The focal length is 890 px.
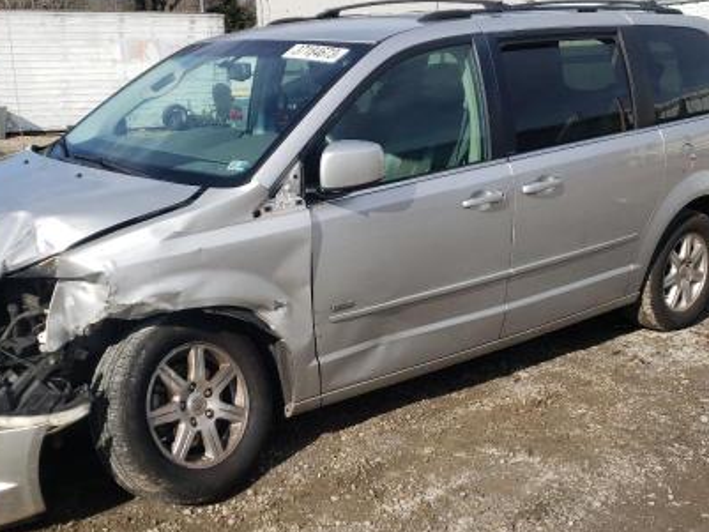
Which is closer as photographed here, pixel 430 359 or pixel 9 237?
pixel 9 237

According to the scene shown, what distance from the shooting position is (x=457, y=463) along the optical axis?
12.1 ft

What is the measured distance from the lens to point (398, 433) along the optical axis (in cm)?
396

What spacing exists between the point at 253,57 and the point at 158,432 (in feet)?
6.20

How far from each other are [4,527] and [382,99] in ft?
7.38

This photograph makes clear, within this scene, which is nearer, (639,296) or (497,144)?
(497,144)

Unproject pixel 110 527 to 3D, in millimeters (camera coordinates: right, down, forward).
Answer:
(-887, 952, 3165)

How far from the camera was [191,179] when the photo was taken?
3.43 m

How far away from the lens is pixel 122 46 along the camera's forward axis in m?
21.2

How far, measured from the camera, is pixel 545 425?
4.09 m

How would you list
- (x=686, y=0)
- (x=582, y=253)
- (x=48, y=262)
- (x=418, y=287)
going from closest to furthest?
(x=48, y=262)
(x=418, y=287)
(x=582, y=253)
(x=686, y=0)

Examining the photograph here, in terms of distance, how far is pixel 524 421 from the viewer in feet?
13.5

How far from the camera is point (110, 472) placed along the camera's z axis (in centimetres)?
317

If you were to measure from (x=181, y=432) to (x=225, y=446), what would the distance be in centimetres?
22

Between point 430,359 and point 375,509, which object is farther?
point 430,359

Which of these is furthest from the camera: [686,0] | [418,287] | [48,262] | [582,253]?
[686,0]

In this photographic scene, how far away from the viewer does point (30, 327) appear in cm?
309

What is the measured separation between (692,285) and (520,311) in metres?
1.64

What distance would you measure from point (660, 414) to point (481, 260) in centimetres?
112

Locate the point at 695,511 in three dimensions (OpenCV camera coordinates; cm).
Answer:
(126, 91, 338)

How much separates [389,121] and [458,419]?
1401mm

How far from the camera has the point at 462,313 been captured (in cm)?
403

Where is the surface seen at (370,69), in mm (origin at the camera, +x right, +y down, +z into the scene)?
(64, -816, 3700)
